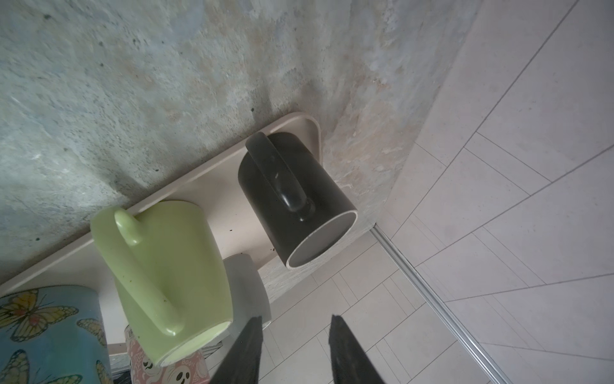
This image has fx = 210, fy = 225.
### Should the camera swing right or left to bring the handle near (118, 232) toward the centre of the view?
left

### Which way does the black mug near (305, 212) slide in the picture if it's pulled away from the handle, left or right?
right

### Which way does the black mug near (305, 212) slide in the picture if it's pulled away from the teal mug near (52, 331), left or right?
right

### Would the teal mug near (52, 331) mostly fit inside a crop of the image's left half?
yes

